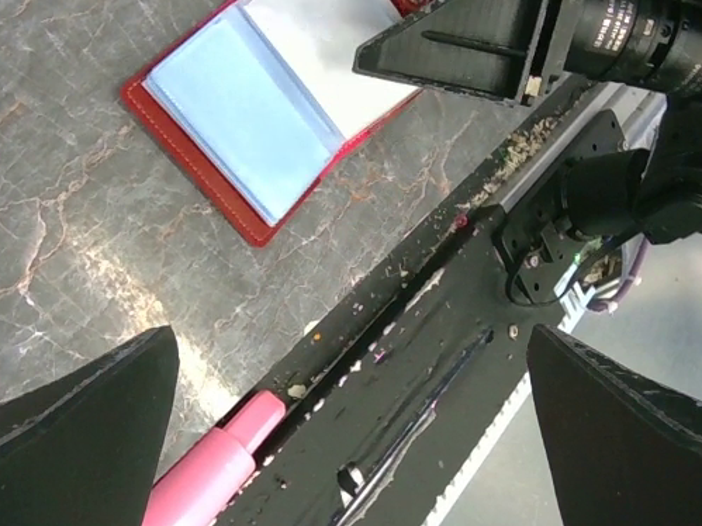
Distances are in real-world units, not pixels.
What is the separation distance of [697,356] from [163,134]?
583 mm

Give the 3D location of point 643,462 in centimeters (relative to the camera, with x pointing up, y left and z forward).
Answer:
(-3.0, -4.4, 9.0)

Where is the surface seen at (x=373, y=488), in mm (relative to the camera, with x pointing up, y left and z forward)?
(-135, -14, 362)

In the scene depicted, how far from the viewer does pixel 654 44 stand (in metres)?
0.299

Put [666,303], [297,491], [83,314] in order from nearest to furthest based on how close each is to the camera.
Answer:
[83,314] < [297,491] < [666,303]

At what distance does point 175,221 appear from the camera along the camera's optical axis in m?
0.301

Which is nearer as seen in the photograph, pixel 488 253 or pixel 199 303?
pixel 199 303

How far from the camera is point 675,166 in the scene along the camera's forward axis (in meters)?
0.369

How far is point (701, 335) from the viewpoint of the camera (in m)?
0.635

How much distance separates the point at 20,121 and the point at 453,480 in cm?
32.6

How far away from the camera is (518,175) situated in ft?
1.531

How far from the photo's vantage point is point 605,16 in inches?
11.53

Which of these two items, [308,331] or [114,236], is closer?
[114,236]

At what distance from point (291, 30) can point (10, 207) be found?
0.166 metres

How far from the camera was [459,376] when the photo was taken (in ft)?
1.348

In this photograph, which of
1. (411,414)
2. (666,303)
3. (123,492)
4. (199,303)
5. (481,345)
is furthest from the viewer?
(666,303)

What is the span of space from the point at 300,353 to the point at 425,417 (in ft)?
0.331

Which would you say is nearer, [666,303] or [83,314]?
[83,314]

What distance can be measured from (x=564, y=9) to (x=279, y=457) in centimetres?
26.4

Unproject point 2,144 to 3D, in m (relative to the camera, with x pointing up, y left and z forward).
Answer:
(0.050, 0.147, 0.258)

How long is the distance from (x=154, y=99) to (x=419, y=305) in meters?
0.204

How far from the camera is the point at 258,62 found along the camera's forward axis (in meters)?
0.320

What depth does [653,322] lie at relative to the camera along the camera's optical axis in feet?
1.886
